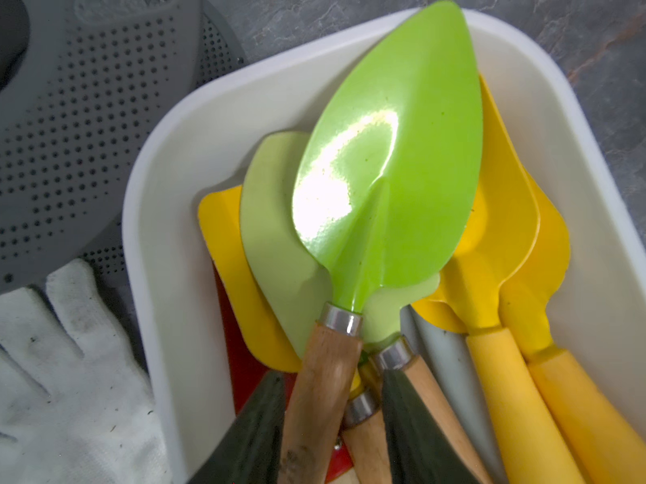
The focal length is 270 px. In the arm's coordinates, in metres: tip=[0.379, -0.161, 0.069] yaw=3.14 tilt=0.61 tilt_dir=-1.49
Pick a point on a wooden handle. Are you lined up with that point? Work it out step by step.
Wooden handle: at (617, 457)
Spot straight below the gripper: (329, 383)
Offset right in the picture ~ 0.096 m
Offset up in the picture ~ -0.022 m
Picture right, in the arm's axes = (cos(yaw), sin(yaw)) = (cos(3.14), sin(3.14)) = (-1.000, 0.002)
Picture up, in the arm's axes = (-sin(yaw), cos(yaw)) = (-0.002, -1.000)
Move = offset right * picture right + offset up * picture up = 0.096 * (-1.000, 0.002) + (-0.022) * (-0.002, -1.000) = (-0.096, 0.022) m
Target = tip + move = (0.379, -0.161) + (-0.096, 0.022) = (0.283, -0.139) m
Length of the move = sqrt((-0.096)**2 + 0.022**2) = 0.098 m
Lined up (within 0.02 m)? 0.098 >= 0.02, so no
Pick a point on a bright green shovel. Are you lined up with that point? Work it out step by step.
Bright green shovel: at (388, 172)
Spot straight below the gripper: (329, 383)
Offset right in the picture ~ 0.024 m
Offset up in the picture ~ 0.074 m
Picture right, in the arm's axes = (cos(yaw), sin(yaw)) = (cos(3.14), sin(3.14)) = (-1.000, 0.002)
Picture up, in the arm's axes = (-sin(yaw), cos(yaw)) = (-0.002, -1.000)
Move = offset right * picture right + offset up * picture up = 0.024 * (-1.000, 0.002) + 0.074 * (-0.002, -1.000) = (-0.024, -0.074) m
Target = tip + move = (0.379, -0.161) + (-0.024, -0.074) = (0.355, -0.235) m
Length of the move = sqrt((-0.024)**2 + (-0.074)**2) = 0.078 m
Lined up (within 0.02 m)? 0.078 >= 0.02, so no
